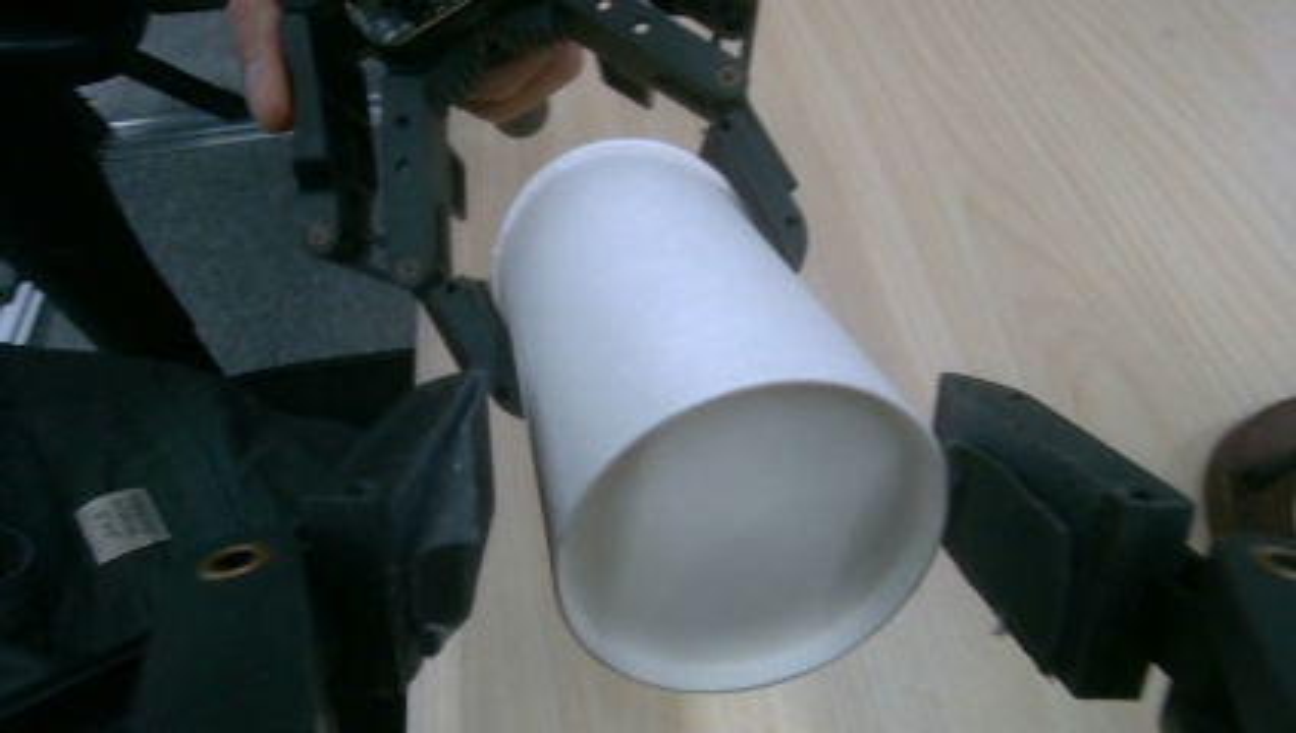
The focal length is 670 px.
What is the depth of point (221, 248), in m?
1.08
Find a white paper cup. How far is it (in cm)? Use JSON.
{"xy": [741, 465], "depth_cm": 7.8}
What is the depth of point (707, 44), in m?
0.15
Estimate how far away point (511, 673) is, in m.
0.20
